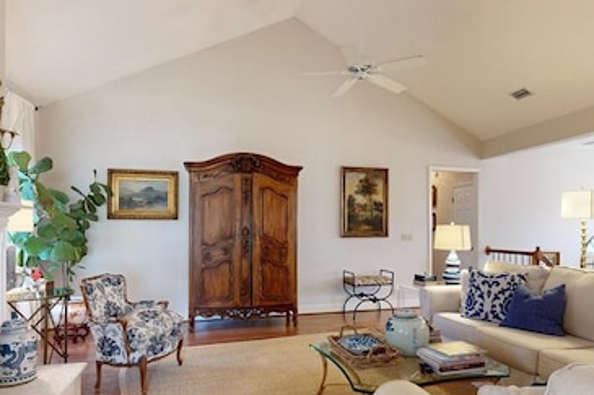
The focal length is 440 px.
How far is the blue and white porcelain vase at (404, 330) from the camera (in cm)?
263.7
